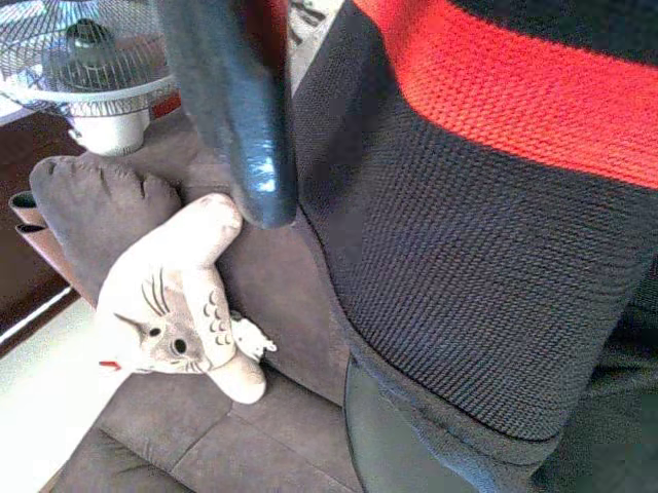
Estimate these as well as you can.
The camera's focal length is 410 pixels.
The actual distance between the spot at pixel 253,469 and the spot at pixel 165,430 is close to 18.1 centimetres.
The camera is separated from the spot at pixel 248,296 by 66.0 centimetres.
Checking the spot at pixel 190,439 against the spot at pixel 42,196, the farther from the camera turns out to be the spot at pixel 190,439.
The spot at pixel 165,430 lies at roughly 73.5 centimetres from the camera.
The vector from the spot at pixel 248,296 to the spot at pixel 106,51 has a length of 40.8 centimetres.
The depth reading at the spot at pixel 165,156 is 67.1 centimetres.
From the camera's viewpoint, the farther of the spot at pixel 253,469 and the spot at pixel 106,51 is the spot at pixel 253,469.
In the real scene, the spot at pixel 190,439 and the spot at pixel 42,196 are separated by 47.5 centimetres, point to point.
